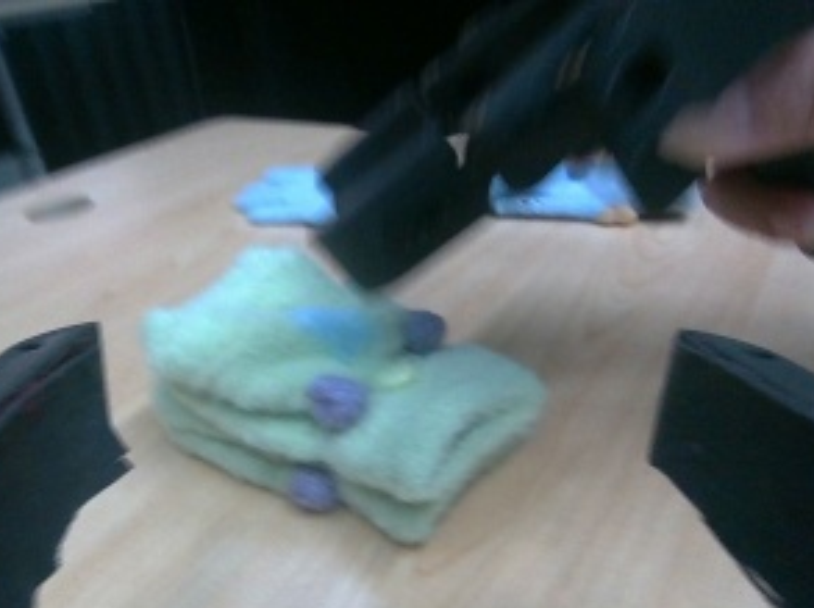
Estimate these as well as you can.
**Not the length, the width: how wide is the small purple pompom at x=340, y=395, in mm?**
16 millimeters, roughly.

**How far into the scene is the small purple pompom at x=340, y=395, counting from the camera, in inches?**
It's 6.5 inches away.

